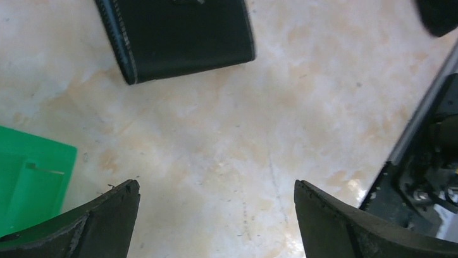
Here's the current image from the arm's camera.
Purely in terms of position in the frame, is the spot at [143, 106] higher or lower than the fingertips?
Higher

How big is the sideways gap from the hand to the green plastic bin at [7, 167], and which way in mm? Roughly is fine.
122 mm left

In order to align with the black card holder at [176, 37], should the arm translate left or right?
Left

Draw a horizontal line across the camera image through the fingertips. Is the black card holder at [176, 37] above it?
Yes

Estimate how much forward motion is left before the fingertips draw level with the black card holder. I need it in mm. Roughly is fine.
~102 mm

